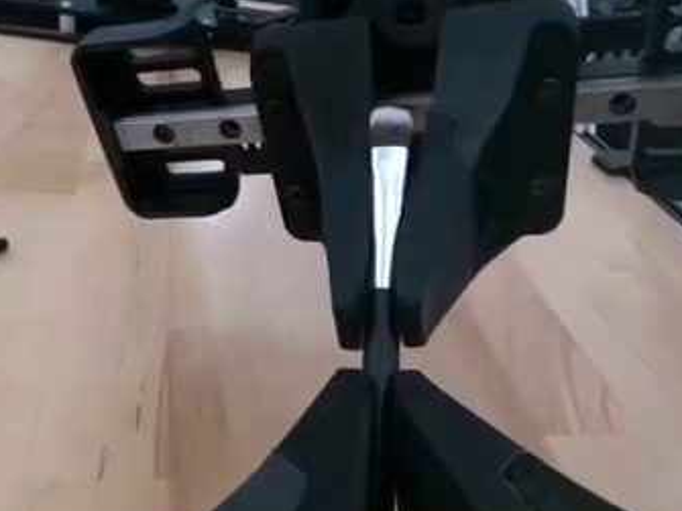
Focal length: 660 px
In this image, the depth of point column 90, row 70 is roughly 17.3 cm.
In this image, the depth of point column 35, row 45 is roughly 50.1 cm.
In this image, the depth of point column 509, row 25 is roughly 14.6 cm.
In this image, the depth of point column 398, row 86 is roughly 16.1 cm.
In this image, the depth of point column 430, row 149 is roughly 12.9 cm.
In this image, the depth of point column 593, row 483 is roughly 23.8 cm.
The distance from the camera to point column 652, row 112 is 16.0 cm.
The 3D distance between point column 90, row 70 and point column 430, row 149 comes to 9.8 cm.
